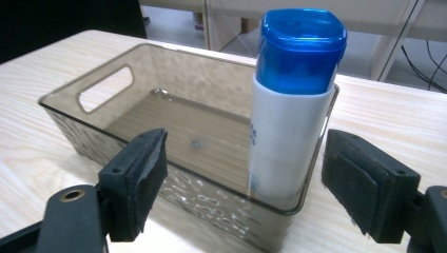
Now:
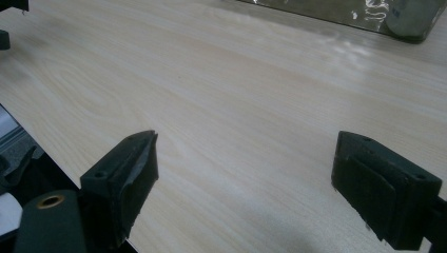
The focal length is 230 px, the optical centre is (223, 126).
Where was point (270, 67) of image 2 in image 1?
out of view
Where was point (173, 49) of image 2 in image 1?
out of view
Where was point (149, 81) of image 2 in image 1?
out of view
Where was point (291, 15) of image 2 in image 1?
hidden
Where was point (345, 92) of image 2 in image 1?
out of view
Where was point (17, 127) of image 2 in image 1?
out of view
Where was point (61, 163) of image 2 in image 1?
out of view
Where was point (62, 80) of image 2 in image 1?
out of view
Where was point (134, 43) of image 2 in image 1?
out of view
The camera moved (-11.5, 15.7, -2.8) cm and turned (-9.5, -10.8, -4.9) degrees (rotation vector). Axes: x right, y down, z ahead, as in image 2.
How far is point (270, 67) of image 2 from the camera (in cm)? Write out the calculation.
Match in image 1: out of view, so can't triangulate
Estimated depth ≈ 22.3 cm
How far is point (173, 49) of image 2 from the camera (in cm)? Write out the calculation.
Match in image 1: out of view, so can't triangulate
Estimated depth ≈ 26.5 cm
